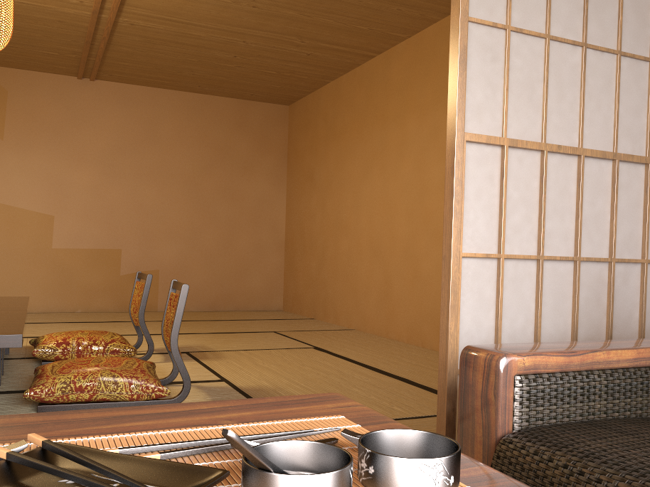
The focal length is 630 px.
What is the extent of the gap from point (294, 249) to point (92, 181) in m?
2.34

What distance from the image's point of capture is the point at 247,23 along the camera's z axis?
16.5 feet

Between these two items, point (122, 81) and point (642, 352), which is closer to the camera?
point (642, 352)

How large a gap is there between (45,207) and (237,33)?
9.56ft

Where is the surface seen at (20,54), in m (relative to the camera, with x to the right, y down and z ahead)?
(-2.87, -1.78, 6.02)

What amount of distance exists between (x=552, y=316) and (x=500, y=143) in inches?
69.3

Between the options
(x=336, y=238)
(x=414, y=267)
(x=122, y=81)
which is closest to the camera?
(x=414, y=267)

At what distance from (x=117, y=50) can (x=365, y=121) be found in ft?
7.71

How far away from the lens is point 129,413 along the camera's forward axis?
2.39 feet

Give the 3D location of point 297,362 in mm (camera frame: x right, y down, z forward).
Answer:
(-176, 764, 4029)

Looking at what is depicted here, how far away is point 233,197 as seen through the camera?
7.45 m

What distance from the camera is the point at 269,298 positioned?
7.63 m

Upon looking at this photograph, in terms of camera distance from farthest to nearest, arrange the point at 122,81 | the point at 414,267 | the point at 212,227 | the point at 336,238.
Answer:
the point at 212,227 > the point at 122,81 > the point at 336,238 > the point at 414,267

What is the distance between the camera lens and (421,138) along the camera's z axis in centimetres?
502

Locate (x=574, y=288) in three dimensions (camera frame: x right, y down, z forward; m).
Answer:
(0.69, 0.12, 1.74)

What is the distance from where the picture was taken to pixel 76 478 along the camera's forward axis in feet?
1.52

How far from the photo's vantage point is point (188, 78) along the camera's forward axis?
667 cm

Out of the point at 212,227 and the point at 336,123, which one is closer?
the point at 336,123

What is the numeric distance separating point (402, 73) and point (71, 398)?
3805 mm

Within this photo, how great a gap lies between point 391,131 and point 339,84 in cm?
125

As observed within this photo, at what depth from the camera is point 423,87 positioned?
16.5 ft

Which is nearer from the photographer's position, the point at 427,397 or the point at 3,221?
the point at 427,397

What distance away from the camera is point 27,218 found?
654cm
